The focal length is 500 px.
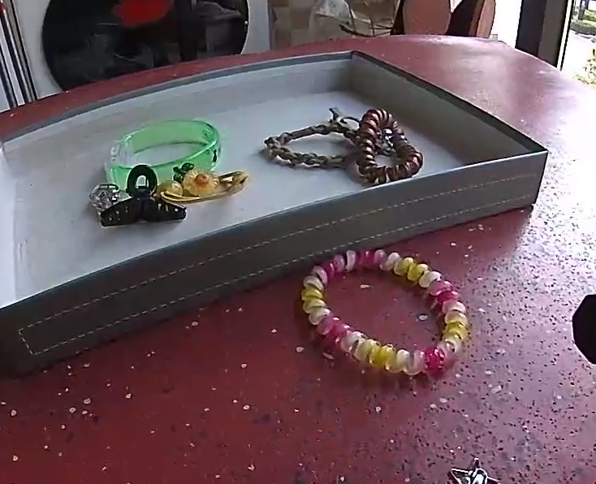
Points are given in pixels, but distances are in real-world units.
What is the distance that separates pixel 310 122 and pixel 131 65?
953 millimetres

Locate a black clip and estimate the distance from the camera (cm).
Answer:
[142,211], 24.7 cm

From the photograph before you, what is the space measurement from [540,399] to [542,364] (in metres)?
0.018

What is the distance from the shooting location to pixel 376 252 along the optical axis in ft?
0.725

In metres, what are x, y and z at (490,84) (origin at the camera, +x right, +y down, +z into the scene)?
(0.186, -0.165, 0.459)

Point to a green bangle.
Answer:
(166, 146)

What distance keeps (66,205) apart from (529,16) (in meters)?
1.093

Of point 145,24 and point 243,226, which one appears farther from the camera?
point 145,24

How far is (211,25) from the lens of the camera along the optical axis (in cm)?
116.1

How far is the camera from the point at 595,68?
157.44 inches

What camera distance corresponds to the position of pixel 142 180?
0.259 meters

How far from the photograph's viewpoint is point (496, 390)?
0.558ft

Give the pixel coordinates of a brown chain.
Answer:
(308, 146)

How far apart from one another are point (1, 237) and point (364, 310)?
19.5 cm

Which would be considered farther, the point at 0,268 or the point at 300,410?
the point at 0,268

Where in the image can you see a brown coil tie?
[386,150]

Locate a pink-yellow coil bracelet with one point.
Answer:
(386, 313)

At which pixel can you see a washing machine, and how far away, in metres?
(138, 0), 1.047 metres

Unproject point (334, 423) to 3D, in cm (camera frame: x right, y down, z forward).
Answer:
(1.2, 6.1, 16.0)

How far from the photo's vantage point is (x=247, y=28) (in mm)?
1222

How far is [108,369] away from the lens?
18.2 cm

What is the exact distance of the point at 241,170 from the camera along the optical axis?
0.295 meters

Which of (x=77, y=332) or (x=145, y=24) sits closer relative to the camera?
(x=77, y=332)
